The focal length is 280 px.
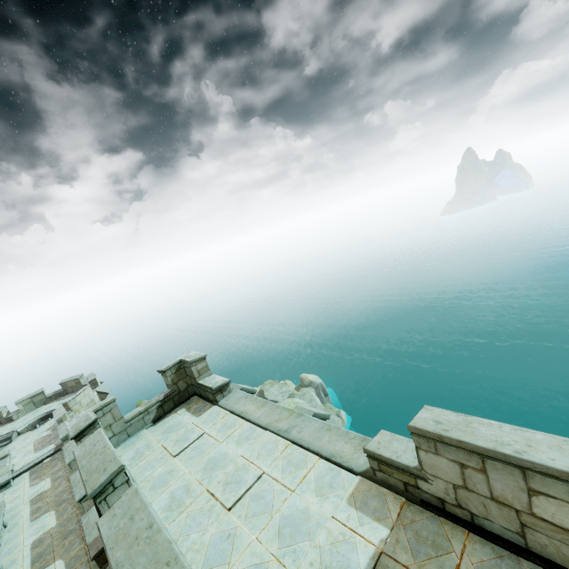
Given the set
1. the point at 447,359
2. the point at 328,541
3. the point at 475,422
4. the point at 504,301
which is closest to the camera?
the point at 475,422

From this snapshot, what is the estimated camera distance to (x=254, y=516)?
4.98 m

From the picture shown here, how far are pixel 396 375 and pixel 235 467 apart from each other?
1984 inches

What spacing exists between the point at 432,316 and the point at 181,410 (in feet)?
268

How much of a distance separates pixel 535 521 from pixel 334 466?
3.02 m

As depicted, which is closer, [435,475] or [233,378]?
[435,475]

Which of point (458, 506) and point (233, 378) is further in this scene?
point (233, 378)

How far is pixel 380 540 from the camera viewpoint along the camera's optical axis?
3990 millimetres

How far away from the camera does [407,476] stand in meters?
4.34

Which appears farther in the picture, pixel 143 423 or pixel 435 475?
pixel 143 423

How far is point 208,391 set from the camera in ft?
29.7

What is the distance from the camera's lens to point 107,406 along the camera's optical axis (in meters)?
8.27

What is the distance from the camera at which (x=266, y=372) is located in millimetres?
70500

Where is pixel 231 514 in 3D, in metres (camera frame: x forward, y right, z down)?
(5.16, -0.96, 4.17)

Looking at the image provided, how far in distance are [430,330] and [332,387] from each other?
31.8 metres

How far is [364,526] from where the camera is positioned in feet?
13.9

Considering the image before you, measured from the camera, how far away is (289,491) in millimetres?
5230

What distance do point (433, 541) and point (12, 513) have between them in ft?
69.3

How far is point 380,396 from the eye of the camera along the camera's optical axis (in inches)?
1869

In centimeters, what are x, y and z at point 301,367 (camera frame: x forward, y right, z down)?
(6562, 400, 1917)

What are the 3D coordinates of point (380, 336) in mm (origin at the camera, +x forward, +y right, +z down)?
(74000, 24859, 13528)

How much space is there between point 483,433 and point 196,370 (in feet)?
26.8

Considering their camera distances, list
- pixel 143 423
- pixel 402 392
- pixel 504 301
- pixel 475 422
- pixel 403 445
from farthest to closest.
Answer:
pixel 504 301
pixel 402 392
pixel 143 423
pixel 403 445
pixel 475 422
